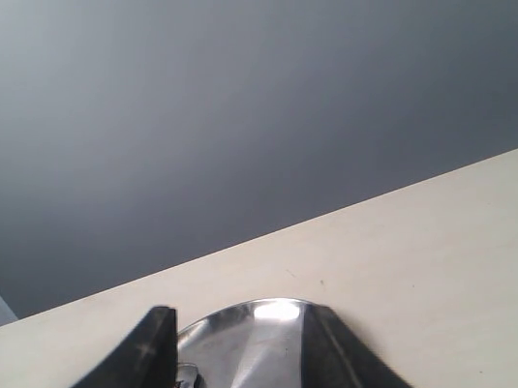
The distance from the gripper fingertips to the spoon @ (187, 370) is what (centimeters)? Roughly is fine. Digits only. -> 42
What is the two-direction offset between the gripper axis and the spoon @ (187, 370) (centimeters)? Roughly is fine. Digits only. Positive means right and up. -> -5, -26
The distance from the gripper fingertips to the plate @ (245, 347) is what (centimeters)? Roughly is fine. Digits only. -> 40
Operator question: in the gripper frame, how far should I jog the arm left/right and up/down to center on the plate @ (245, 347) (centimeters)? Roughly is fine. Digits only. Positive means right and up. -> 1, -24
